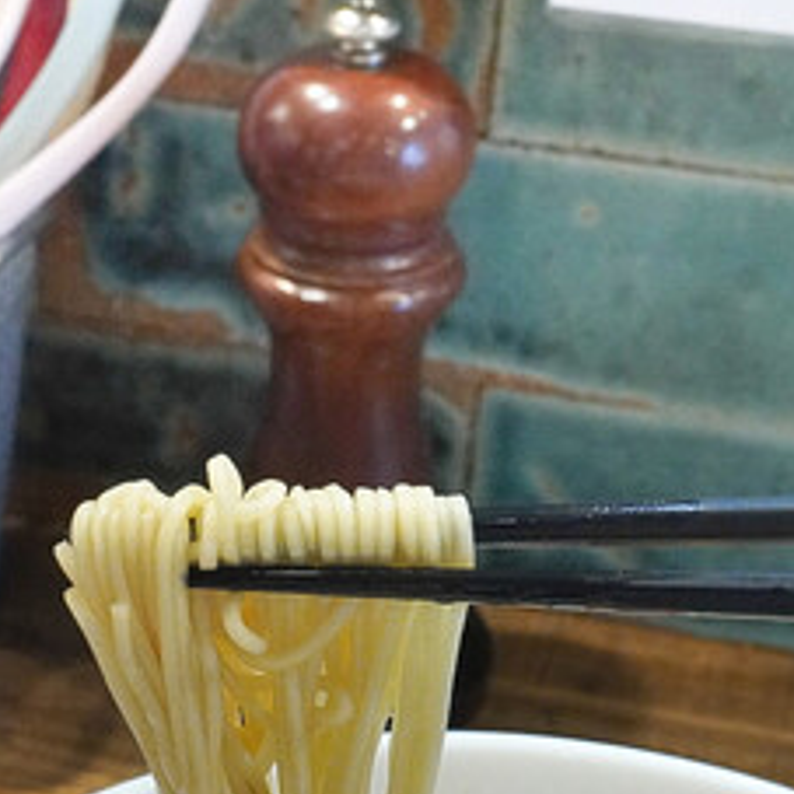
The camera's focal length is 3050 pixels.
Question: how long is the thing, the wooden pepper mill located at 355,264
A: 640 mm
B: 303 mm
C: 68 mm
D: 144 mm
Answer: D

